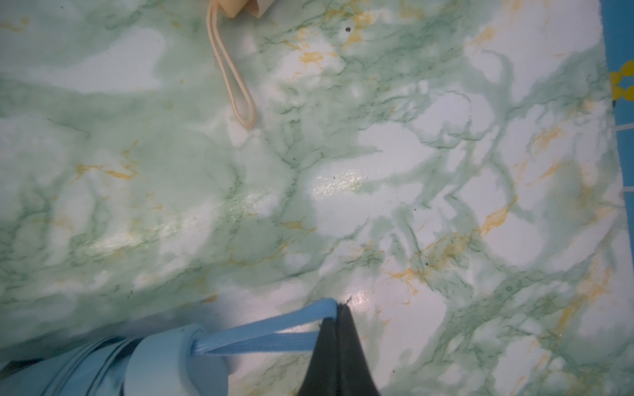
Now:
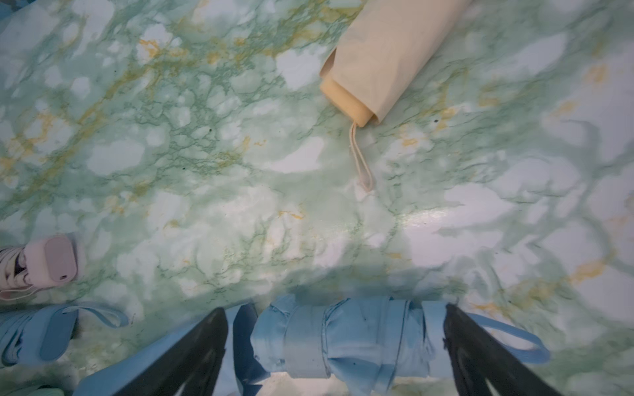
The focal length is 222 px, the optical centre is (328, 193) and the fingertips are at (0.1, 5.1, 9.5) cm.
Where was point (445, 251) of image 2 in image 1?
[359, 213]
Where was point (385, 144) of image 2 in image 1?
[274, 56]
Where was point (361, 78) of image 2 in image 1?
out of view
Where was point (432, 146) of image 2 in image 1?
[342, 66]
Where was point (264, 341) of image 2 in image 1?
out of view
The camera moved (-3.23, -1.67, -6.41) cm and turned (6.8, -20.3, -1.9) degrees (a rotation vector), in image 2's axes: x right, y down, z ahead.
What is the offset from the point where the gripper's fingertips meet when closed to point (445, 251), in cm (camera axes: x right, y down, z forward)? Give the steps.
Match in image 1: (359, 213)
Lens distortion: small
With the camera's turn undone = (359, 213) rotated by (-6.8, 20.3, 1.9) degrees = (448, 247)
Disparity in y = 247 - 251 = -4 px, too small to triangulate
Depth by eye ~ 18.8 cm
Right of the camera ~ 9.8 cm
Down from the camera ~ 4.6 cm
From the fingertips = (right, down, depth) - fingertips = (9.8, 4.6, 18.8) - (0.1, 5.1, 9.5) = (9.7, -0.5, 9.3) cm
Between the fingers? no
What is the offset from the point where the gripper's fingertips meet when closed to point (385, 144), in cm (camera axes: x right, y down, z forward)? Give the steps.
Match in image 1: (274, 56)
Lens distortion: small
With the camera's turn undone = (274, 56) rotated by (-6.8, 20.3, 1.9) degrees = (359, 92)
Disparity in y = 92 - 144 = -52 px
Pixels from centre = 92 - 193 = -101 px
Depth = (focal length * move down - pixels from centre * move ahead) / disparity = (222 * (-1.67) - (-101) * (-6.41)) / (-52) = (-370.74 - 647.41) / (-52) = -1018.15 / (-52) = 19.6 cm
Right of the camera ~ 4.9 cm
Down from the camera ~ -4.1 cm
From the fingertips = (right, down, depth) - fingertips = (4.9, -4.1, 19.6) - (0.1, 5.1, 9.5) = (4.8, -9.2, 10.1) cm
Between the fingers? no
